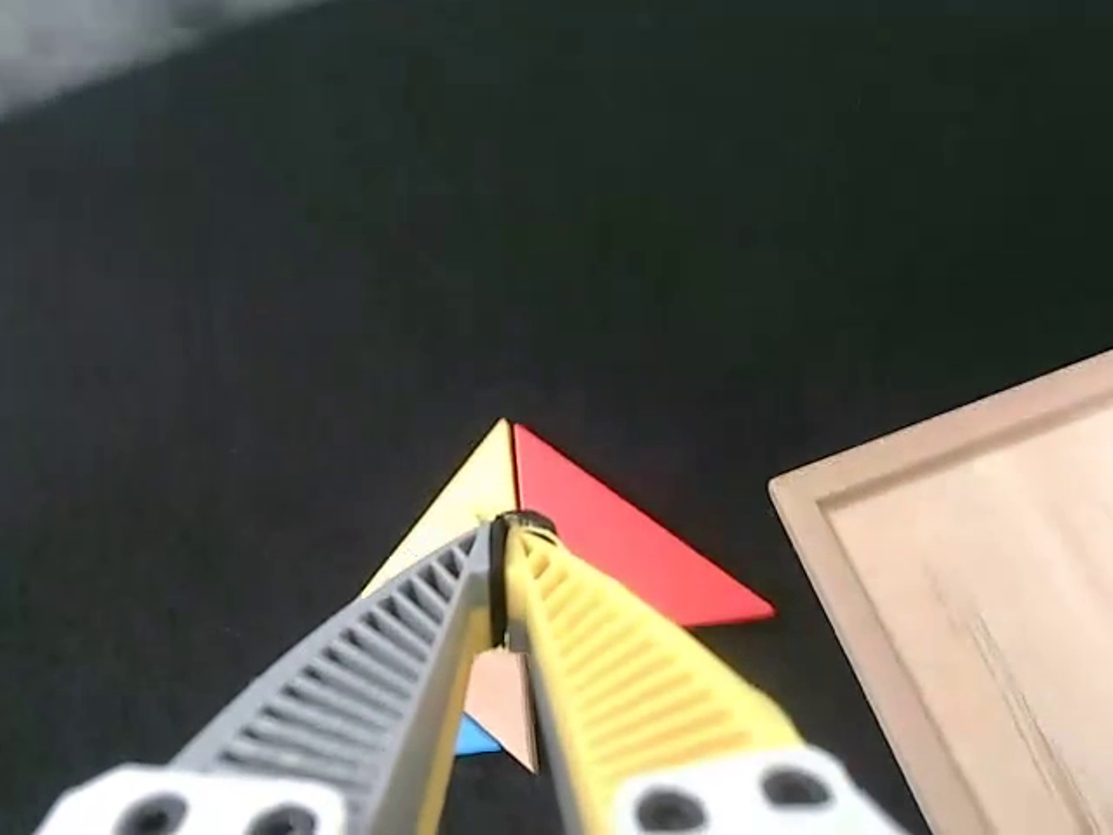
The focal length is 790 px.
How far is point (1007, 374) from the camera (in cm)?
22.2
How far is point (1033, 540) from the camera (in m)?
0.207
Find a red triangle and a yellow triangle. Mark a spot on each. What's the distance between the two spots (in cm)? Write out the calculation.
Red triangle: at (600, 526), depth ≈ 22.8 cm
Yellow triangle: at (480, 491), depth ≈ 24.1 cm
Difference across the image ≈ 3.7 cm
Depth difference = 24.1 - 22.8 = 1.3 cm
Distance = sqrt(difference across the image^2 + depth difference^2) = sqrt(3.7^2 + 1.3^2) = 3.9 cm
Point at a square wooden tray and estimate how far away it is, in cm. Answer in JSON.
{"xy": [952, 540], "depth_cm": 21.1}
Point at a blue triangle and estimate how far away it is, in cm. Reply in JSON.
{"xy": [473, 740], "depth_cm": 21.2}
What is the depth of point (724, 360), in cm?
24.0
